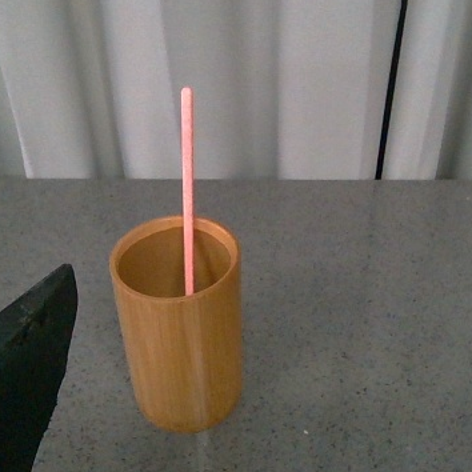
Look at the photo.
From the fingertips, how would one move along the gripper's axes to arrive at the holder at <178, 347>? left: 5 centimeters, down: 18 centimeters and forward: 14 centimeters
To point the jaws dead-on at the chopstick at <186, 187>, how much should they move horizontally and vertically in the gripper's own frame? left: 5 centimeters and down: 12 centimeters
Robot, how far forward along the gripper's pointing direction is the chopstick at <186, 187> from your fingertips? 22 centimeters
